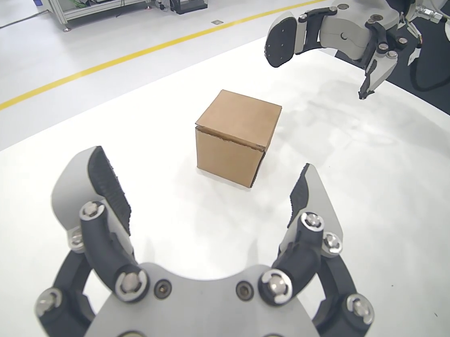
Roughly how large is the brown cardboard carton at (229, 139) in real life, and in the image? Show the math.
True span: about 11.0 cm
Opposite edges: (216, 174), (247, 96)
Apparent span = sqrt((247 - 216)^2 + (174 - 96)^2) = 84 px
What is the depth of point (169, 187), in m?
0.265
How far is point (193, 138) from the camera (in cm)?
31.7
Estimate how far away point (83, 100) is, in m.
1.424
